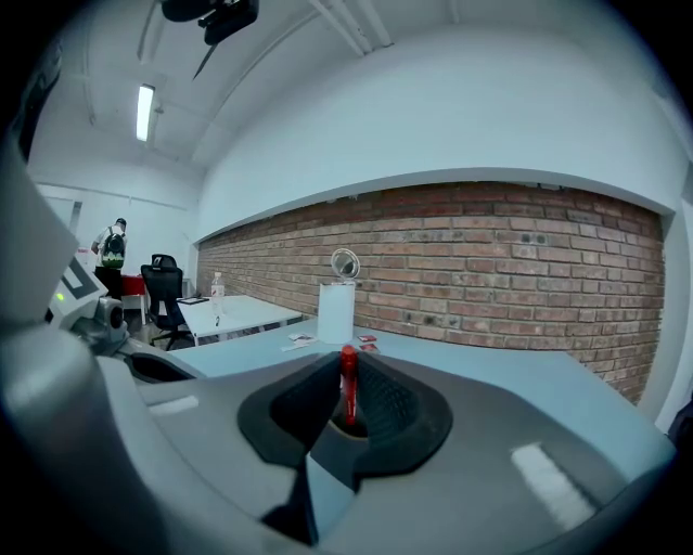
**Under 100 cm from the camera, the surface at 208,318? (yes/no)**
Yes

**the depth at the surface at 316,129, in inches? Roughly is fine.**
Approx. 31 in

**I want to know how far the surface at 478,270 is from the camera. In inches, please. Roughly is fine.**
Approx. 20 in

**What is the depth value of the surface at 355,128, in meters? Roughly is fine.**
Approx. 0.65 m

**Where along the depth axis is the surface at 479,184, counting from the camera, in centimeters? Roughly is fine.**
Approx. 49 cm

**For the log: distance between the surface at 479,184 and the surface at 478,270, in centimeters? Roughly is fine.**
Approx. 35 cm

